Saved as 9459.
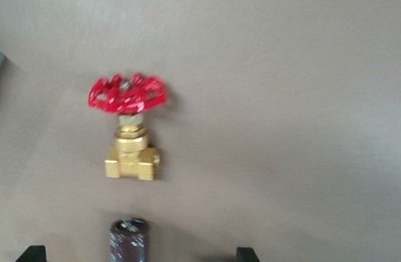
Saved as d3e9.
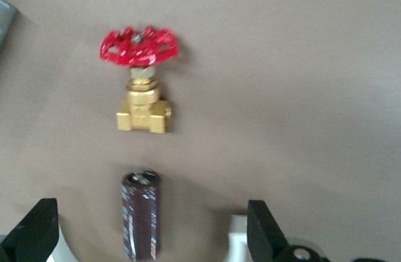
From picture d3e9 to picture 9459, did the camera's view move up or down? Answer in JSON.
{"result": "up"}
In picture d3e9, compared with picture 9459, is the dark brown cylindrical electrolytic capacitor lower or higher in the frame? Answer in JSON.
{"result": "higher"}
